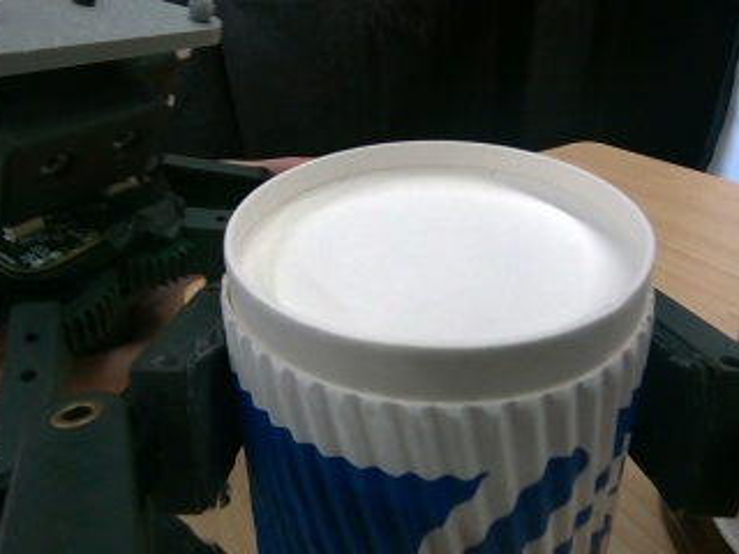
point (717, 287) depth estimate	34 centimetres
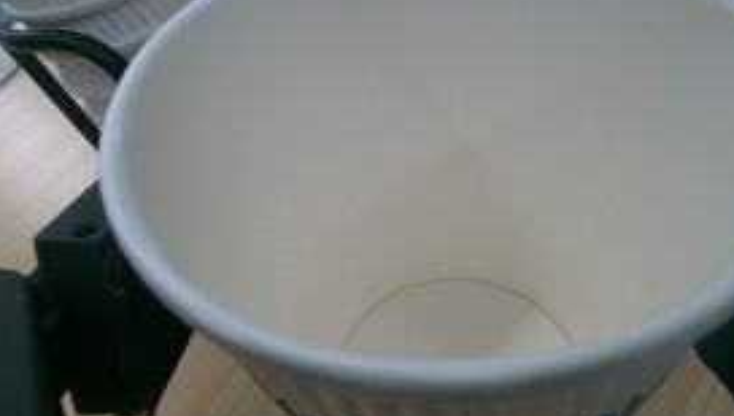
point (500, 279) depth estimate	13 centimetres
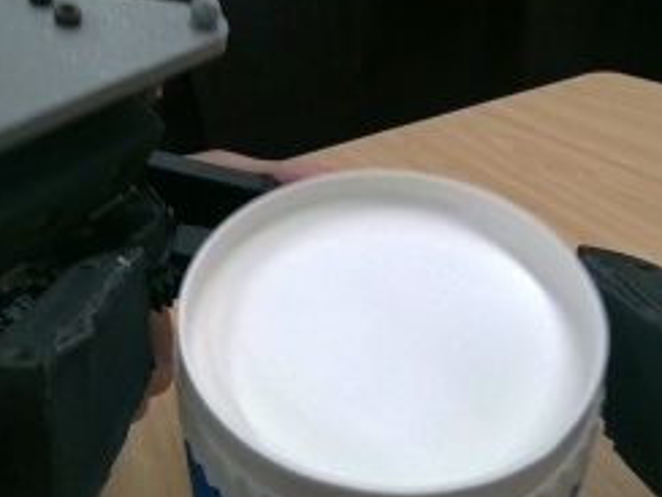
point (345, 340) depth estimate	7 centimetres
